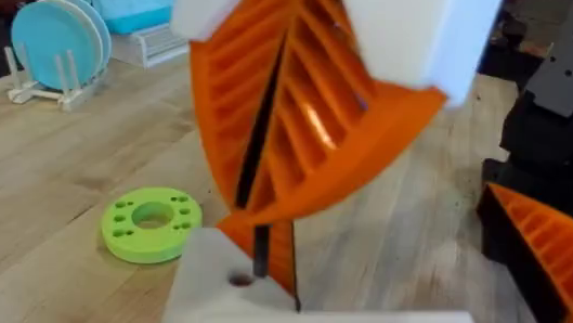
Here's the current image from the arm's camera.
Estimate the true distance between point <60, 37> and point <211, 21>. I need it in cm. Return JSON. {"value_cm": 52.0}
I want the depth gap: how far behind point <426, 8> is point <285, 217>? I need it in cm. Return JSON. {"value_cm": 3.4}
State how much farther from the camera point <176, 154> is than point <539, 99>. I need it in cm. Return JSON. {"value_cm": 10.9}
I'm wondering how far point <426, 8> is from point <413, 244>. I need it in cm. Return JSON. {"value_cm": 35.8}
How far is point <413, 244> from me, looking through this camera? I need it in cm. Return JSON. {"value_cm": 40.9}
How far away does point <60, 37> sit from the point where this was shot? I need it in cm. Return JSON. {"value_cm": 55.5}
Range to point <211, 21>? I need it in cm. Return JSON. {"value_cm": 13.7}
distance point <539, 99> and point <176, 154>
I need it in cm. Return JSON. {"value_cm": 40.7}
